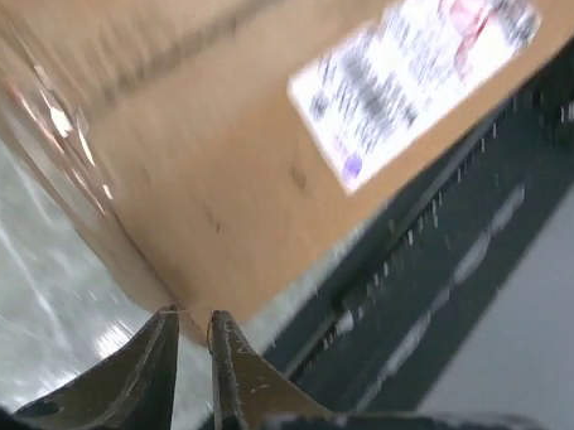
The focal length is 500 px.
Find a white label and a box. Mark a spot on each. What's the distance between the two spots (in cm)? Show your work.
White label: pixel (369, 98), depth: about 19.8 cm
Box: pixel (220, 114), depth: about 18.0 cm
Offset in the image plane: about 6.1 cm
Depth offset = 19.8 - 18.0 = 1.8 cm
Distance = sqrt(offset in the image plane^2 + depth offset^2) = sqrt(6.1^2 + 1.8^2) = 6.4 cm
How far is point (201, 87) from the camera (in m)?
0.18
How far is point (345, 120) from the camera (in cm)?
19.6
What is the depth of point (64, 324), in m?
0.34
